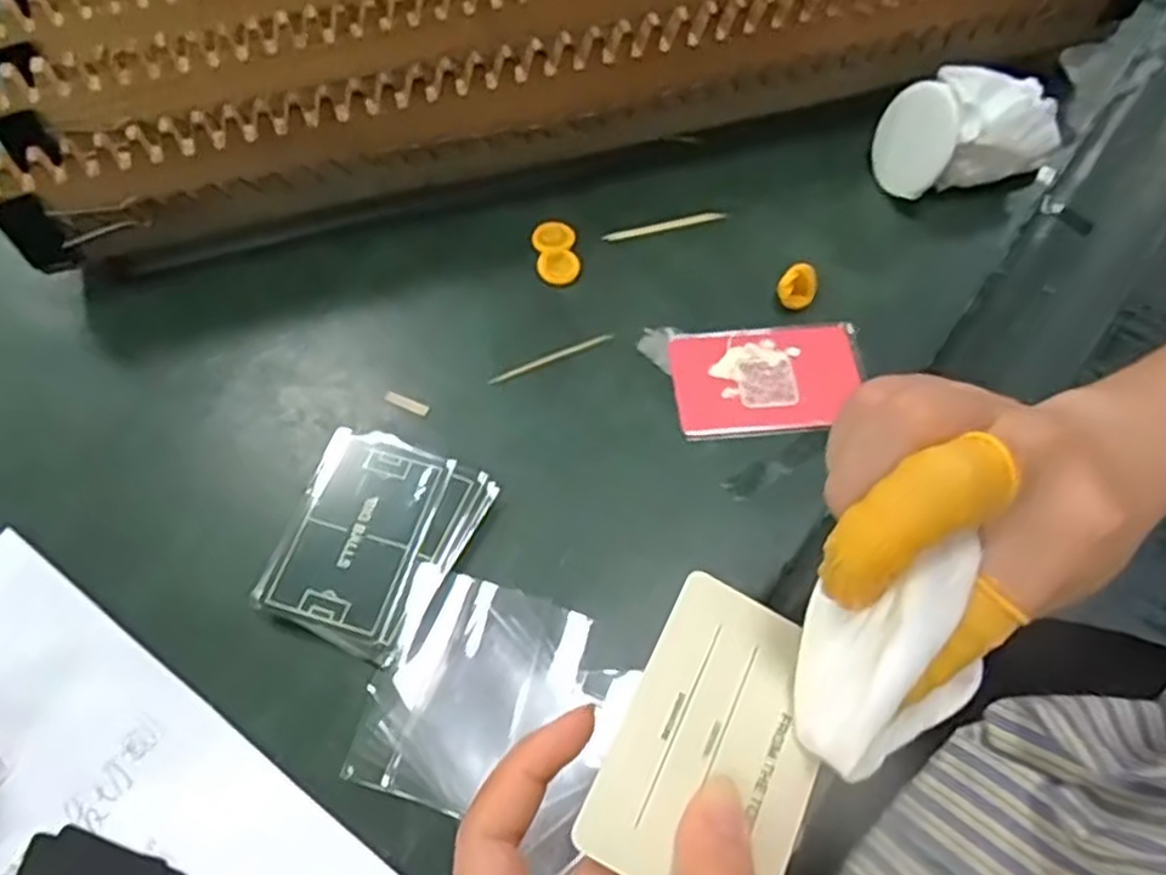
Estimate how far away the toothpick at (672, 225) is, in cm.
43.0
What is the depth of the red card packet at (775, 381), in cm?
38.8
